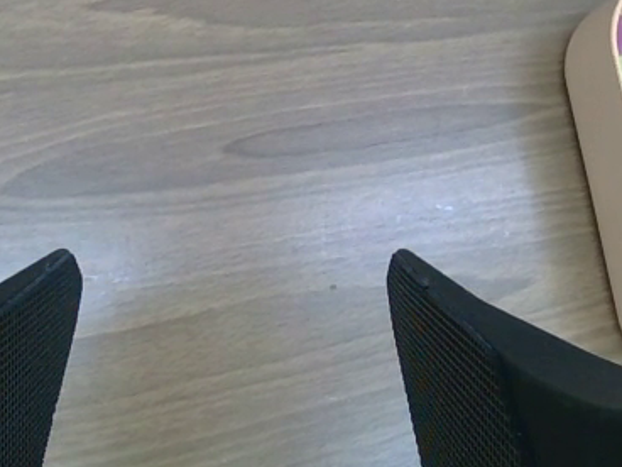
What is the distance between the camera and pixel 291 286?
0.29 metres

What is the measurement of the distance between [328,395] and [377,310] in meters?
0.04

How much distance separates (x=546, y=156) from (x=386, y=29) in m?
0.10

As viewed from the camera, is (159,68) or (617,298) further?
(617,298)

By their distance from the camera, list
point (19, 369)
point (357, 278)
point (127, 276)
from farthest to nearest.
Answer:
point (357, 278)
point (127, 276)
point (19, 369)

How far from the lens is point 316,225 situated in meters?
0.29

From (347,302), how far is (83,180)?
12.5cm

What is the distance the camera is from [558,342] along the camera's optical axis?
96 millimetres

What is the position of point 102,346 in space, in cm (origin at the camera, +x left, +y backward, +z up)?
(8.6, -26.8, -4.6)

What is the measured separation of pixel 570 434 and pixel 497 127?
0.877 ft

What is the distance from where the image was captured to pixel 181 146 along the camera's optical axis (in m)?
0.28

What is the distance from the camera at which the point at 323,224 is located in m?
0.29

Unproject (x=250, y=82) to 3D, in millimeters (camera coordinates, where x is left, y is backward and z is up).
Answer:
(27, -293, 68)

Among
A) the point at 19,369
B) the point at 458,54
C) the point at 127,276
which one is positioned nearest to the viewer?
the point at 19,369

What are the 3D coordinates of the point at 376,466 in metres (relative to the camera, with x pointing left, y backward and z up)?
(-0.027, -0.289, -0.098)

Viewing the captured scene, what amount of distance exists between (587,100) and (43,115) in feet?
0.80

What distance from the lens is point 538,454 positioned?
7.5cm

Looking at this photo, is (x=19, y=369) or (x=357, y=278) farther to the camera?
(x=357, y=278)

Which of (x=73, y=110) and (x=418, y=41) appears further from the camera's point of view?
(x=418, y=41)

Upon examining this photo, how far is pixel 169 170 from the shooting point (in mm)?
281

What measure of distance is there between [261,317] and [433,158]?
0.11 m

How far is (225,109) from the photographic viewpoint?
289 millimetres

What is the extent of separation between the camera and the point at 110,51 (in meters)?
0.28
